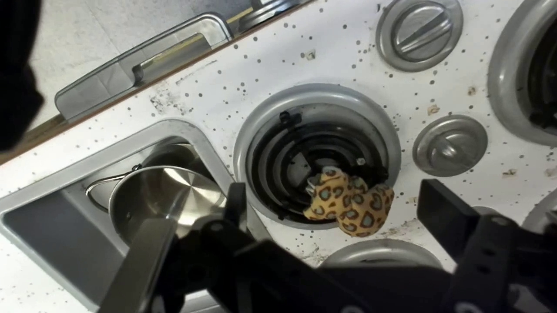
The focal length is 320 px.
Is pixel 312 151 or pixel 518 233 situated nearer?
pixel 518 233

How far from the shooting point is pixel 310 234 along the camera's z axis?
29.9 cm

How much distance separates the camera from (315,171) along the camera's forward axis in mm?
251

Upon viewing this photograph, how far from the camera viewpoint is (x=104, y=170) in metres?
0.299

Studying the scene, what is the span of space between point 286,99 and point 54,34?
0.857m

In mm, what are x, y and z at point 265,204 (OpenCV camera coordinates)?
(-10, 40, 270)

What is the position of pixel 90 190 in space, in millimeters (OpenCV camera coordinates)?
(-181, 32, 309)

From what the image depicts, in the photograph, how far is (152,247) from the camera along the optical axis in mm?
100

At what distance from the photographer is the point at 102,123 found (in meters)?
0.263

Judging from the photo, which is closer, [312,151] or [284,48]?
[284,48]

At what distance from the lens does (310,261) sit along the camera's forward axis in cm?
31.5

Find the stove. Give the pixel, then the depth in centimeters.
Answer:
(278, 65), 22.9 centimeters

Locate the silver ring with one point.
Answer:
(316, 93)

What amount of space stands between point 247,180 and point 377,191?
0.104 m

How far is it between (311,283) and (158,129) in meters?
0.215

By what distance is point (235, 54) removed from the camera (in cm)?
22.9

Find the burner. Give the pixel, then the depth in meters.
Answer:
(304,145), 0.246 meters

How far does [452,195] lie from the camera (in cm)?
13.8

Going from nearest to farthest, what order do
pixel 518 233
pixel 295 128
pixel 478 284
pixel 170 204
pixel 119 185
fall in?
pixel 478 284, pixel 518 233, pixel 295 128, pixel 119 185, pixel 170 204

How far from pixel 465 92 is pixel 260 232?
0.670ft
